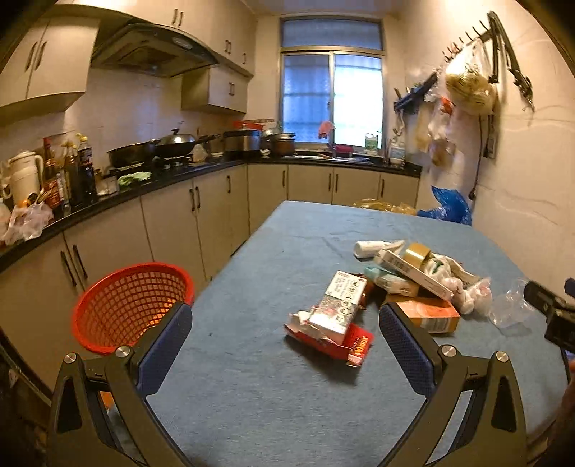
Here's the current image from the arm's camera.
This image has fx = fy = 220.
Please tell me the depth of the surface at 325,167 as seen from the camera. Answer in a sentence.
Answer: The surface at 325,167 sits about 64.6 inches away.
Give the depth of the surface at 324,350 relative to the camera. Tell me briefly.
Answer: Looks like 7.2 inches.
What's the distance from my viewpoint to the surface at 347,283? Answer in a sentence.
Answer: It's about 8.7 inches away.
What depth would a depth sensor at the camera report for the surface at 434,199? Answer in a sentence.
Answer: Its depth is about 47.0 inches.
